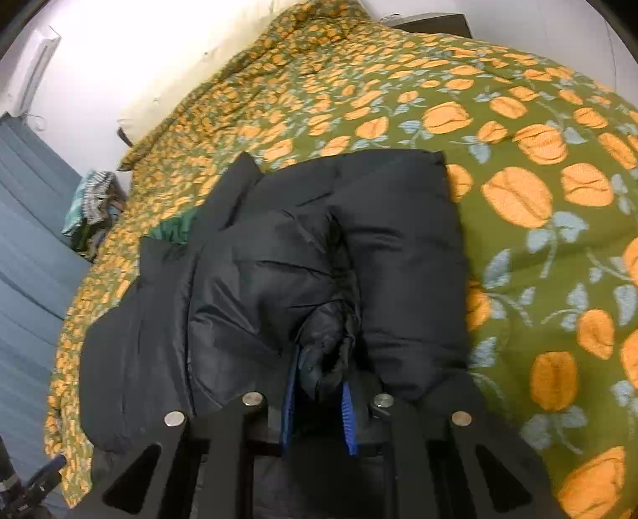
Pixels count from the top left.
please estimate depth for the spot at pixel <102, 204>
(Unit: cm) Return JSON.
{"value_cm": 153.7}
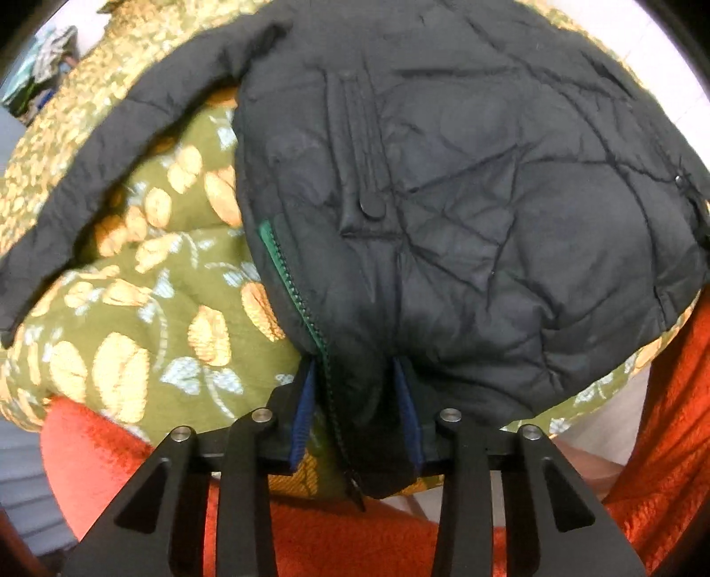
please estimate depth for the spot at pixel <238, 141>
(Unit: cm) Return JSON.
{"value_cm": 13.6}
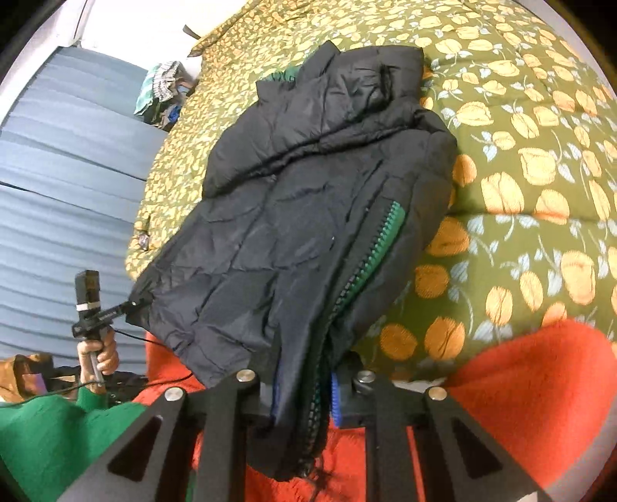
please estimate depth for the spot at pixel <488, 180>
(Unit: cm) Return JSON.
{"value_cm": 17.0}
